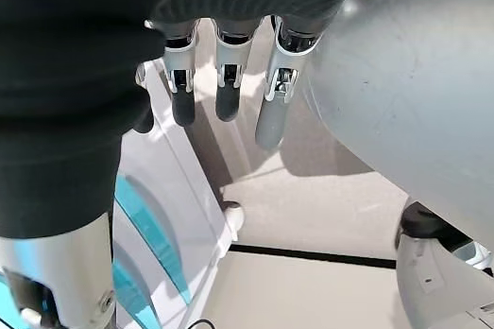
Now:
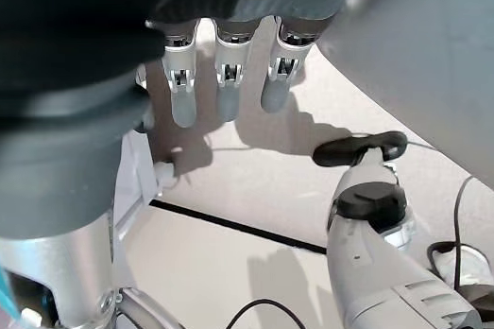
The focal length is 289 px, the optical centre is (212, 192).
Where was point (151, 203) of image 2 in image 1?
[230, 249]
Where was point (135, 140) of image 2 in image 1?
[204, 194]
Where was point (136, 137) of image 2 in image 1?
[204, 191]
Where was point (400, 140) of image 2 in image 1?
hidden
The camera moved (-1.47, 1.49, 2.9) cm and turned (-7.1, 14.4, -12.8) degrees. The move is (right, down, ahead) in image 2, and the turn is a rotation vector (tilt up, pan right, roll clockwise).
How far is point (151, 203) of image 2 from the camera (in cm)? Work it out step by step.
Match in image 1: (230, 249)
Lens distortion: small
With the camera's turn undone = (230, 249) rotated by (7.1, -14.4, 12.8) degrees = (148, 208)
Disparity in y = 208 - 203 = 5 px, too small to triangulate
Depth by eye ≈ 116.8 cm
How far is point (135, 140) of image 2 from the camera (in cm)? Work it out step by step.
Match in image 1: (204, 194)
Lens distortion: small
With the camera's turn undone = (204, 194) rotated by (7.1, -14.4, 12.8) degrees = (133, 147)
Disparity in y = 147 - 140 = 7 px, too small to triangulate
Depth by eye ≈ 76.7 cm
